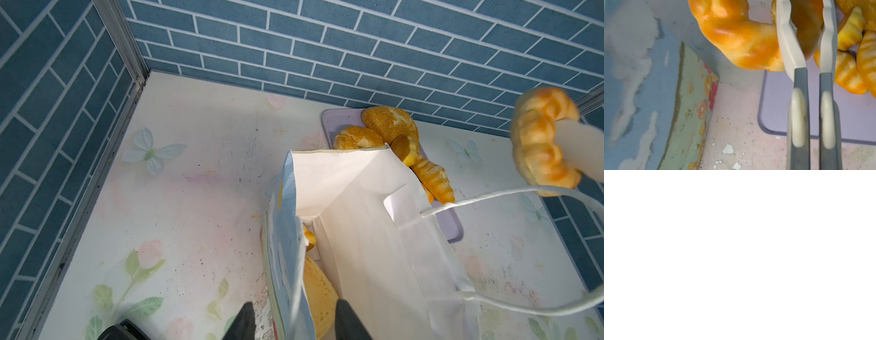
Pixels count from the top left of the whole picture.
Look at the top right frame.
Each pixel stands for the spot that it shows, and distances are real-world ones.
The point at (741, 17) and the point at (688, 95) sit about 24 cm from each other.
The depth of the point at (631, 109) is 27 cm.
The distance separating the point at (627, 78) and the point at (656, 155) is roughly 11 cm.
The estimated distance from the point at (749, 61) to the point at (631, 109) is 17 cm.
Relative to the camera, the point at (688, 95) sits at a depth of 38 cm.
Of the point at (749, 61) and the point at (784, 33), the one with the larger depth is the point at (749, 61).
